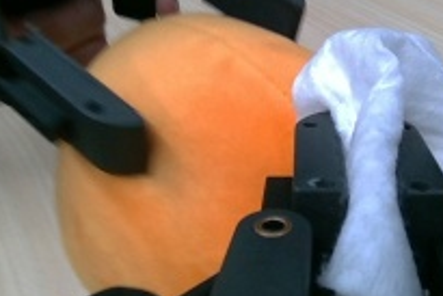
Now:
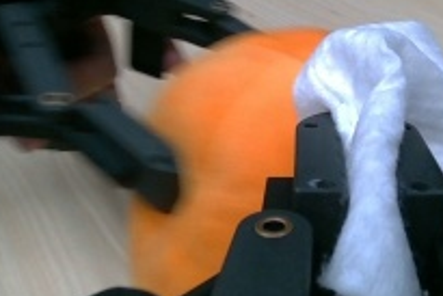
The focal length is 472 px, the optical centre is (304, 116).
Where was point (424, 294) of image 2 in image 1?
on the gripper
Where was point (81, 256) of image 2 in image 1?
hidden
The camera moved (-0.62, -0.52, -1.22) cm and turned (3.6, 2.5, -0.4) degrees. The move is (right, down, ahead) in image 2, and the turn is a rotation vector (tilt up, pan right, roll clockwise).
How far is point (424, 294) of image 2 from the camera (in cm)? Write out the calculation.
Match in image 1: it moves with the camera, so can't triangulate
Depth ≈ 7.3 cm
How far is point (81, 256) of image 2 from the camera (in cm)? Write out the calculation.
Match in image 1: hidden, so can't triangulate
Depth ≈ 24.6 cm
